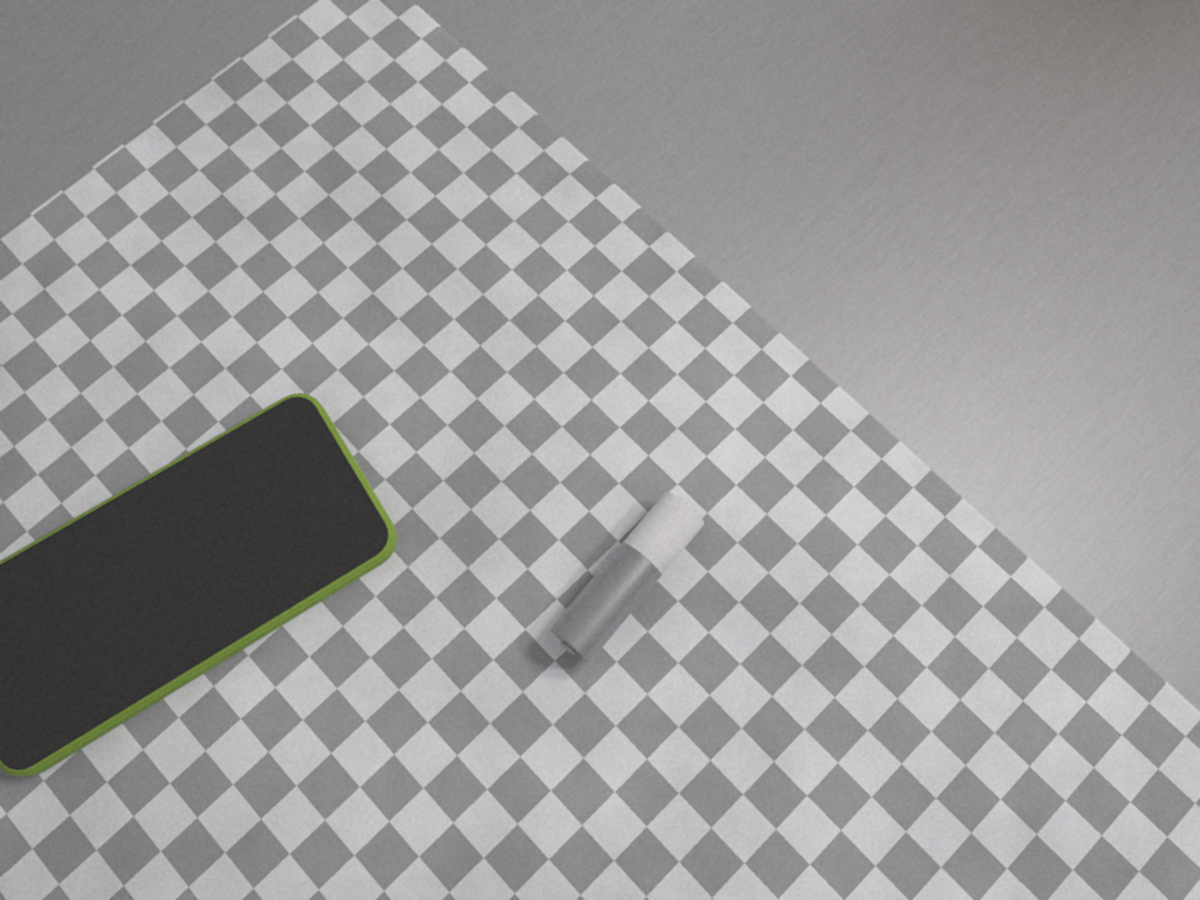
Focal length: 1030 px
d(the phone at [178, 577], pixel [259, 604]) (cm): 3.2
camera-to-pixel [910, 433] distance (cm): 124.0
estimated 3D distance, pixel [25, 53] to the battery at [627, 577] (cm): 144.9
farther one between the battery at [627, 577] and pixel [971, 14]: pixel [971, 14]
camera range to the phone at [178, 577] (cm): 36.9
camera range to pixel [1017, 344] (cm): 127.2
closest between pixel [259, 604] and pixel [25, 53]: pixel [259, 604]
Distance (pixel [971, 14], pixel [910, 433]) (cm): 62.2
